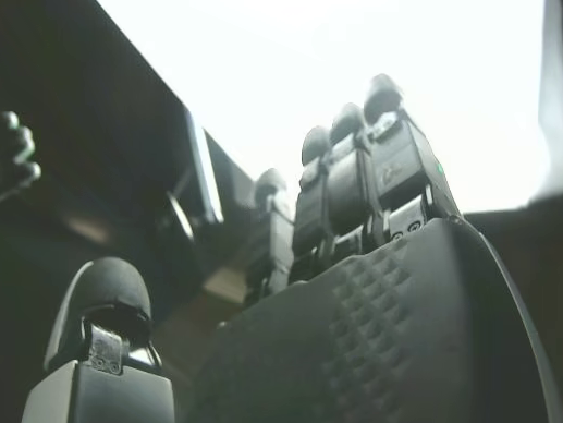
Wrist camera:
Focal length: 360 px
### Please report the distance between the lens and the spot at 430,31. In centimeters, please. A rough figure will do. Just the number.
46

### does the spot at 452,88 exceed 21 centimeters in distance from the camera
Yes.

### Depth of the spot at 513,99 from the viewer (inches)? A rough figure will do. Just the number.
20

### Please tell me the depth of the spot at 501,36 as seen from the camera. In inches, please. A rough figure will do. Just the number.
18

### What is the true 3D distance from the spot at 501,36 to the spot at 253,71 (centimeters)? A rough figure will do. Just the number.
34

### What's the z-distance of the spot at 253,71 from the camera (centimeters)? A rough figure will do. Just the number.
55

